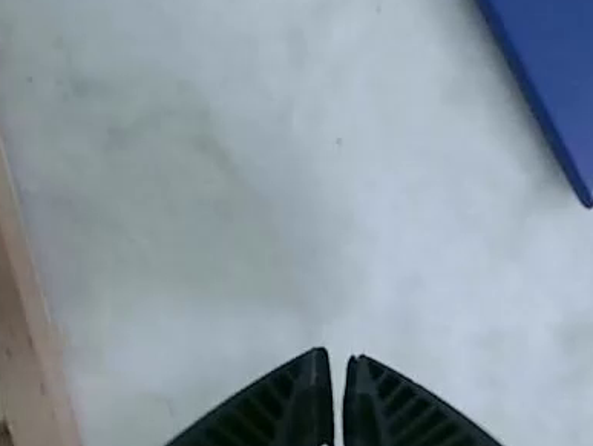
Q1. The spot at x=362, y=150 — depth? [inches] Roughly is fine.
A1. 5 inches

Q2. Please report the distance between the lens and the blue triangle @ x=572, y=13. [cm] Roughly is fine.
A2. 11 centimeters

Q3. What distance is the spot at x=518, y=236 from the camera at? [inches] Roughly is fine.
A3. 5 inches

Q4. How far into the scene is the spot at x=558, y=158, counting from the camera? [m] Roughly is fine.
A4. 0.12 meters

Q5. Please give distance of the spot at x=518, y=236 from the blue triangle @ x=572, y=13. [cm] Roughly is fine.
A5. 4 centimeters

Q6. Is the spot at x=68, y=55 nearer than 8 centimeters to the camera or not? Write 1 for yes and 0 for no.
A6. 0

